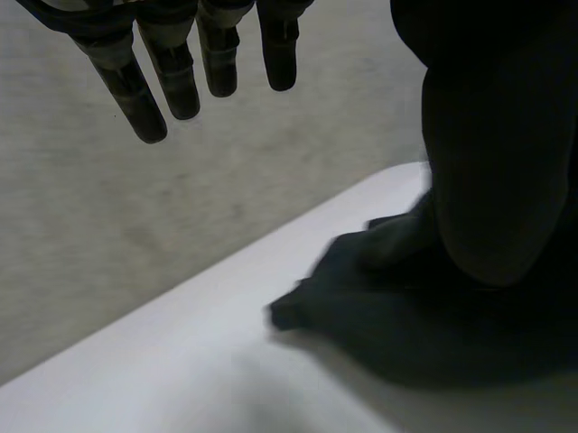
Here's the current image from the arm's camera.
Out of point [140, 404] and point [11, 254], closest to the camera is point [140, 404].
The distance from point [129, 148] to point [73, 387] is 35.4 centimetres.
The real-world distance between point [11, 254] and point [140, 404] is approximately 32.3 centimetres.
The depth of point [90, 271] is 53.7 centimetres.
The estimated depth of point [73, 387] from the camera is 38.9 centimetres.
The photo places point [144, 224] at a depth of 58.5 centimetres.
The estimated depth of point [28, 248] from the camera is 49.3 centimetres.
